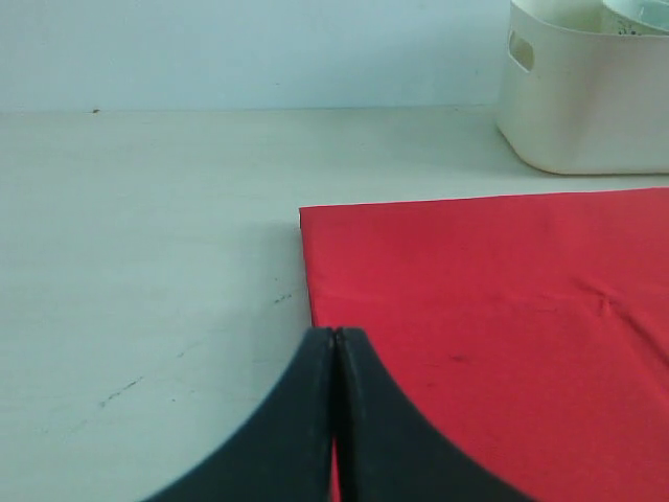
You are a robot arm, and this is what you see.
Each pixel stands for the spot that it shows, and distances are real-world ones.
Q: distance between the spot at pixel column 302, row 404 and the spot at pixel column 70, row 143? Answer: ~587 millimetres
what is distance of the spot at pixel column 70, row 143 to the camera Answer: Estimated at 579 millimetres.
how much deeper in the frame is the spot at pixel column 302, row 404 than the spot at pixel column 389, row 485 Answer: My estimate is 21 millimetres.
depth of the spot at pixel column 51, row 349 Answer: About 337 millimetres from the camera.
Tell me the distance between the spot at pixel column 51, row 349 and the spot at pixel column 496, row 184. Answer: About 402 millimetres.
